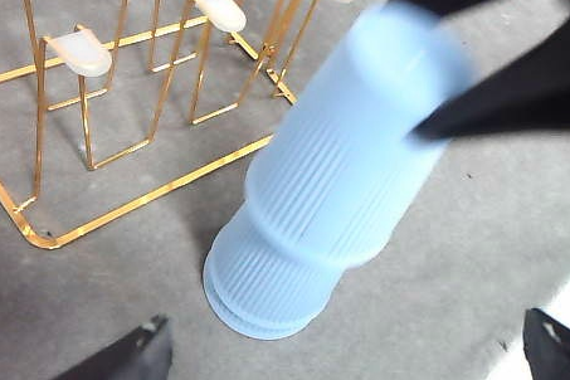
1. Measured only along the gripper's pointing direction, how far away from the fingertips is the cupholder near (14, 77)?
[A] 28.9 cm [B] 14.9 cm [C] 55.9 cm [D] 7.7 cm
[A]
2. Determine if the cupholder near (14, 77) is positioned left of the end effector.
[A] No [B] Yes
[B]
